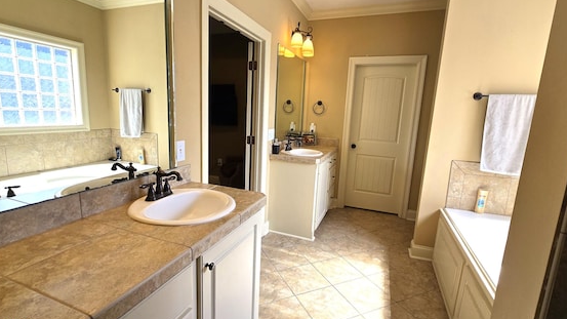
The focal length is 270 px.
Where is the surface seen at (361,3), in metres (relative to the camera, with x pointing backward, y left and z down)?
(-3.29, -0.95, -1.90)

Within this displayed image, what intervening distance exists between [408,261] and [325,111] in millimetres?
2119

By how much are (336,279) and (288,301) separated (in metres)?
0.50

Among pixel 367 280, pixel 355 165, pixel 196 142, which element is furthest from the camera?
pixel 355 165

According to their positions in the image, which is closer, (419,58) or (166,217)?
(166,217)

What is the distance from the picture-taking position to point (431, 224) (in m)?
2.60

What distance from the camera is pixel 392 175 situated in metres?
3.75

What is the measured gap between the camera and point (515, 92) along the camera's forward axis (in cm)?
221

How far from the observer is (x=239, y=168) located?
12.0 ft

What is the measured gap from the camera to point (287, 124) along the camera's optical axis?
3.36 metres

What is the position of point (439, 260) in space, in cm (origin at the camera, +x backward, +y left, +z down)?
(-236, -134, 86)

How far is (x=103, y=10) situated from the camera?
1166 mm

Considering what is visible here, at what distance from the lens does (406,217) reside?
3.67 meters

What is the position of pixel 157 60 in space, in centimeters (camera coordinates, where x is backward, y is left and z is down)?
(-145, 68, -54)

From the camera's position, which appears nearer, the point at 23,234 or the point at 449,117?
the point at 23,234

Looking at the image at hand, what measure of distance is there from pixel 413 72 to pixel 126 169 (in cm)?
342

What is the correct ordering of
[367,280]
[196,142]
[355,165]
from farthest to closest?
[355,165]
[367,280]
[196,142]

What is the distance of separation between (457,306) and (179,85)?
2.23 m

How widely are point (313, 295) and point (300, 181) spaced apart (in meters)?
1.10

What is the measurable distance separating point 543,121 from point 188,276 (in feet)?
3.65

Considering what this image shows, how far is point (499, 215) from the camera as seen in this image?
2347mm

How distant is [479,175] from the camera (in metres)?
2.37

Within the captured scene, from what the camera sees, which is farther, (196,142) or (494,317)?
(196,142)
